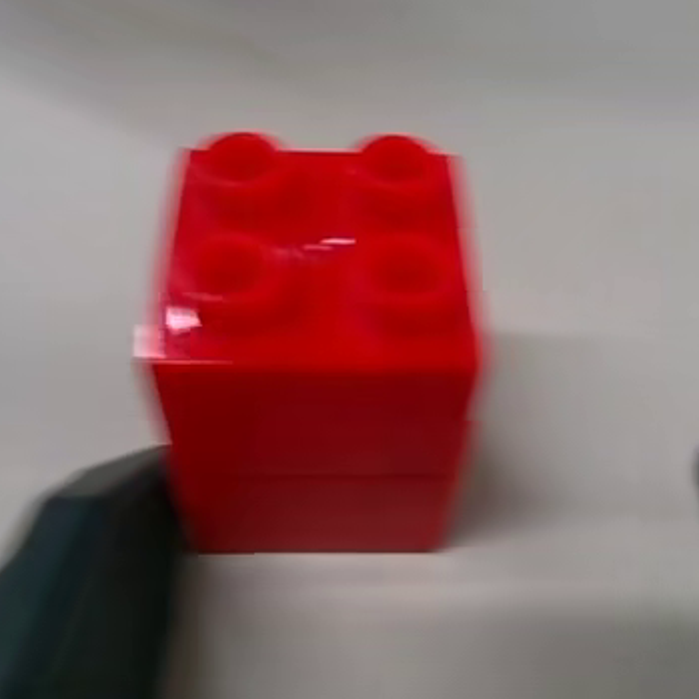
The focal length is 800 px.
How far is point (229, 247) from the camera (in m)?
0.074
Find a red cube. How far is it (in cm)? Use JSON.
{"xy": [313, 339], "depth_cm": 7.4}
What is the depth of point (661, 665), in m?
0.086
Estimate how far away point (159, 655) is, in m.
0.085
